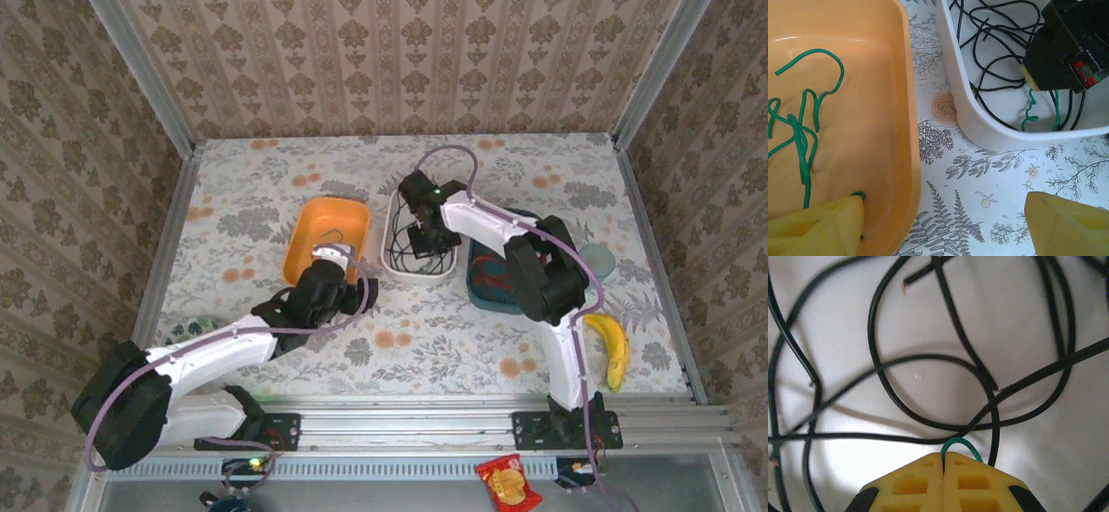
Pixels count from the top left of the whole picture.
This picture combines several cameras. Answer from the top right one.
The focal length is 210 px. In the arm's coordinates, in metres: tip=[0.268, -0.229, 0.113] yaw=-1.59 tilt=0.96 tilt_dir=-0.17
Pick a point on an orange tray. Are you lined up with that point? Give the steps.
Orange tray: at (913, 160)
Spot straight below the gripper: (920, 221)
Error right in the image ≈ -0.013 m
Error up in the image ≈ 0.032 m
Image right, in the arm's axes = (cos(yaw), sin(yaw)) = (cos(-1.59), sin(-1.59)) = (-0.019, -1.000)
Image up, in the arm's axes = (-sin(yaw), cos(yaw)) = (1.000, -0.019)
Move = error right × image right + error up × image up = -0.013 × (-0.019, -1.000) + 0.032 × (1.000, -0.019) = (0.032, 0.012) m
Target = tip + move = (0.268, -0.229) + (0.032, 0.012) = (0.300, -0.217) m
Length of the move = √(0.032² + 0.012²) = 0.034 m
Lined up (within 0.02 m)? 0.034 ≥ 0.02, so no
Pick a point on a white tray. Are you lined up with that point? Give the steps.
White tray: at (981, 128)
Spot straight below the gripper: (920, 221)
Error right in the image ≈ 0.043 m
Error up in the image ≈ 0.068 m
Image right, in the arm's axes = (cos(yaw), sin(yaw)) = (cos(-1.59), sin(-1.59)) = (-0.019, -1.000)
Image up, in the arm's axes = (-sin(yaw), cos(yaw)) = (1.000, -0.019)
Move = error right × image right + error up × image up = 0.043 × (-0.019, -1.000) + 0.068 × (1.000, -0.019) = (0.067, -0.044) m
Target = tip + move = (0.268, -0.229) + (0.067, -0.044) = (0.335, -0.273) m
Length of the move = √(0.067² + (-0.044)²) = 0.080 m
Lined up (within 0.02 m)? 0.080 ≥ 0.02, so no
